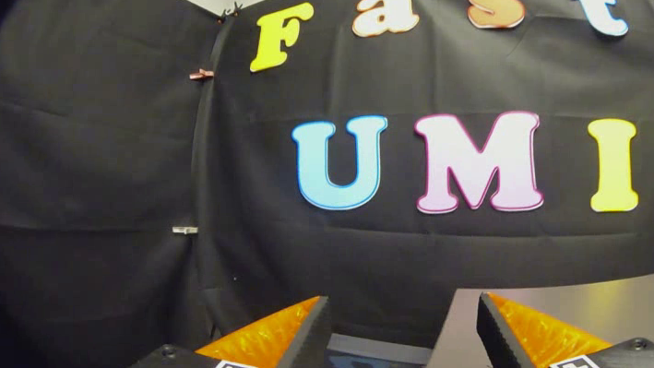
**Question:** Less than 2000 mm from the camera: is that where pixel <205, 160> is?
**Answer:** yes

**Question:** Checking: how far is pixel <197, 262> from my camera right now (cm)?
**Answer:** 113.4 cm

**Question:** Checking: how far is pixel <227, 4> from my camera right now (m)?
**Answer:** 1.447 m

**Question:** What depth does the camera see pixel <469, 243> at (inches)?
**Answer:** 28.8 in

